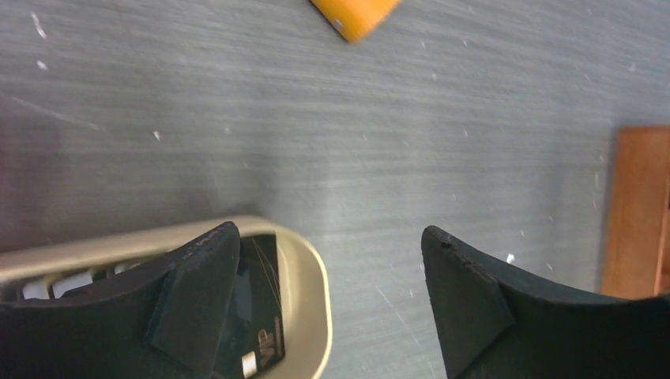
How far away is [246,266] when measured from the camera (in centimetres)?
19.0

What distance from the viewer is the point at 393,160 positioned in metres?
0.250

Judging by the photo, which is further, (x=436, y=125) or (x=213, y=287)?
(x=436, y=125)

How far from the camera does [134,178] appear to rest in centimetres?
17.9

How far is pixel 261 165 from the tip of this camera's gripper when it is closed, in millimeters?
79

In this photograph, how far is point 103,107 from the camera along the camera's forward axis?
17.0 cm

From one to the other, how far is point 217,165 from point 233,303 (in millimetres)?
78

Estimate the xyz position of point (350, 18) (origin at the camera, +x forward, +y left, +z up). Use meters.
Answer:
(0.203, -0.009, 0.104)

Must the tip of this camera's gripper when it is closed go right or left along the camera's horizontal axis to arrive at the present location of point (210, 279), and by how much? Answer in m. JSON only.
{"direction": "left", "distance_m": 0.039}

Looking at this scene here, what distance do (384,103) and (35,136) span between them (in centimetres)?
19.9

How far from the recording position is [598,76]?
0.354m

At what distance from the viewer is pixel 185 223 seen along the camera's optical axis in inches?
7.54

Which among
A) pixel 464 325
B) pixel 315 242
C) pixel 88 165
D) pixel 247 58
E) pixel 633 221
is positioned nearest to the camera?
pixel 464 325

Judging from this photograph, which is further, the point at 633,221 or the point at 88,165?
the point at 633,221

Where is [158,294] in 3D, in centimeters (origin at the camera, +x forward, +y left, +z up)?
(8.0, 4.2, -2.4)

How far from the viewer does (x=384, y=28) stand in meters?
0.237

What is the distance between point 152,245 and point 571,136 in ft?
1.256

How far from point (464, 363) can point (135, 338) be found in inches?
3.44

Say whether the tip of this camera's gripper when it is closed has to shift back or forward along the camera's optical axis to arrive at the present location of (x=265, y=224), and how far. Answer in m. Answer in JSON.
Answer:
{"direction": "forward", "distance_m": 0.027}

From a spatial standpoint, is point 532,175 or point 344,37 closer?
point 344,37

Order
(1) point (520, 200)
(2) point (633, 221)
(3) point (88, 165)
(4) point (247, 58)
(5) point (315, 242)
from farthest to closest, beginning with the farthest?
(2) point (633, 221) > (1) point (520, 200) > (5) point (315, 242) > (4) point (247, 58) > (3) point (88, 165)

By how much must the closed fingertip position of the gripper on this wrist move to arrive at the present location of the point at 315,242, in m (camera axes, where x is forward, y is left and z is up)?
(0.079, 0.010, -0.016)

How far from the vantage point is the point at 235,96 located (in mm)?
198

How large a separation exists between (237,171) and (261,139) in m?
0.024

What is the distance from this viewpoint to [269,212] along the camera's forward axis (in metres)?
0.213

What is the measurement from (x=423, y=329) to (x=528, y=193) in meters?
0.162

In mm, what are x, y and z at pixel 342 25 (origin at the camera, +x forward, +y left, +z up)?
(209, -5, 102)
